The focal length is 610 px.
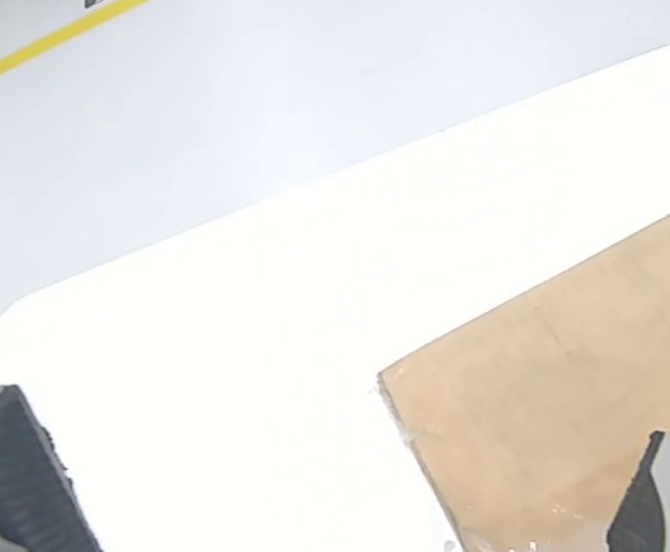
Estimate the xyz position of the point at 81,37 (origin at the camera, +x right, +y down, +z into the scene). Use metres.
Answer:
(-0.818, -0.760, 2.134)

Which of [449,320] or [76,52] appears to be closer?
[449,320]

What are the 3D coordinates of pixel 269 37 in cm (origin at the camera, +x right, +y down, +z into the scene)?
(-18.0, -64.7, 183.1)

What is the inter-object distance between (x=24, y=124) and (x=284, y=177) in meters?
0.973

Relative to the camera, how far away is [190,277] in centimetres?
55.7

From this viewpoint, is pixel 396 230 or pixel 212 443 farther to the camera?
pixel 396 230

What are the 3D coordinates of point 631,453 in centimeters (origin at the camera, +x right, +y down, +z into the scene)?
(11.2, 6.5, 21.7)

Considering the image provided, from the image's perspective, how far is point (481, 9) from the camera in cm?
163.6

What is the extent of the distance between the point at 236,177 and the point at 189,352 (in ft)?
3.607

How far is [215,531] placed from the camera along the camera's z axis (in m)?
0.413

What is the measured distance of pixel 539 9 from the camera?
1.579m

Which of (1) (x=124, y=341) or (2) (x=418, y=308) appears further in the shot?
(1) (x=124, y=341)

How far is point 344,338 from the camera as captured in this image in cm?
47.3

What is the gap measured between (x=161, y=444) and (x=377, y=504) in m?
0.185

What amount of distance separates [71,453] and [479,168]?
414 millimetres

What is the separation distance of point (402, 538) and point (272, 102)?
1.449m

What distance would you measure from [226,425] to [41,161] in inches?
64.36

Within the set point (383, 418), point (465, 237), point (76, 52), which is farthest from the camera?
point (76, 52)

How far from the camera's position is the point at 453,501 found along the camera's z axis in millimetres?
227

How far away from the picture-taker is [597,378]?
0.238 metres

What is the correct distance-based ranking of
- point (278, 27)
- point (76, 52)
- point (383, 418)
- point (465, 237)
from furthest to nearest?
point (76, 52) → point (278, 27) → point (465, 237) → point (383, 418)

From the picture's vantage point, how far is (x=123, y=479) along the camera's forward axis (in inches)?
18.11

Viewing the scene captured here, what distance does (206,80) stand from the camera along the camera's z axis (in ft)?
5.922
